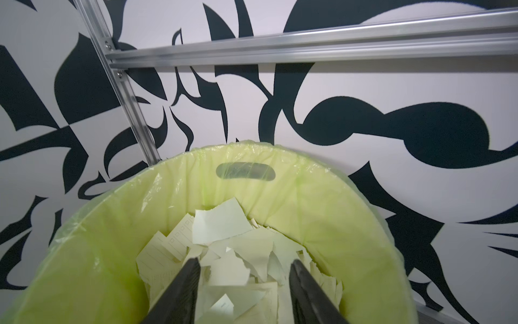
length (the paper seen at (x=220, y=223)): 8cm
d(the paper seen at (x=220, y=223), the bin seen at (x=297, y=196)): 12cm
